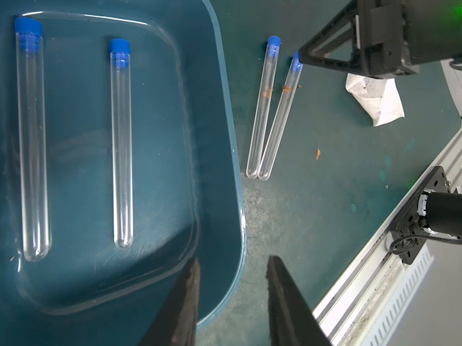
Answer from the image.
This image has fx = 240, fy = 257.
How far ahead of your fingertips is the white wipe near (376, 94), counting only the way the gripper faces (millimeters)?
272 mm

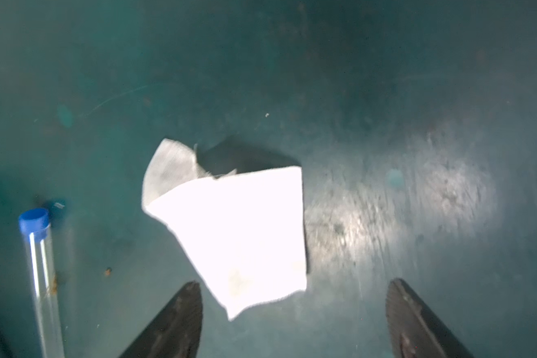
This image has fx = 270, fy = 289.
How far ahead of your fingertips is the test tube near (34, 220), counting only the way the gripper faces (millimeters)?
92 mm

